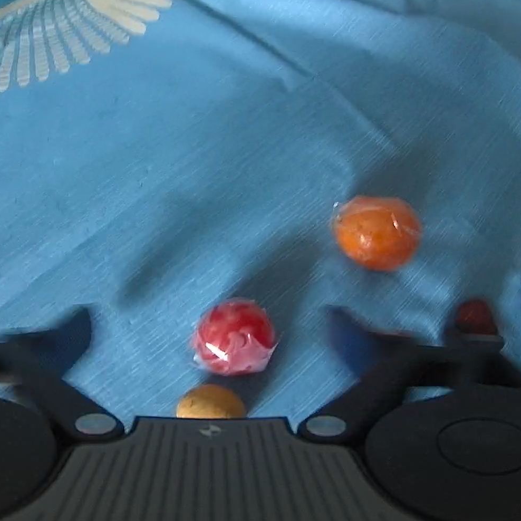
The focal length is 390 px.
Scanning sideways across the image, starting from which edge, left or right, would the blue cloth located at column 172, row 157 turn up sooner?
left
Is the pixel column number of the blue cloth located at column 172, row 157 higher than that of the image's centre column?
no
